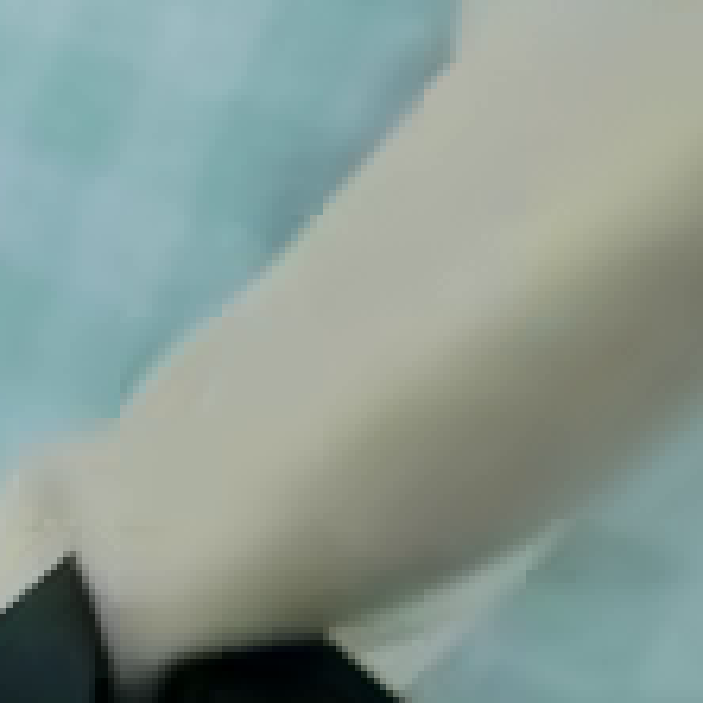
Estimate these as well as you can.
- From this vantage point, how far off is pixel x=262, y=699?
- 14 centimetres
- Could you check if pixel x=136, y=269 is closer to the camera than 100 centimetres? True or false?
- true
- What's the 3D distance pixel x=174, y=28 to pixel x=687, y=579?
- 24 centimetres
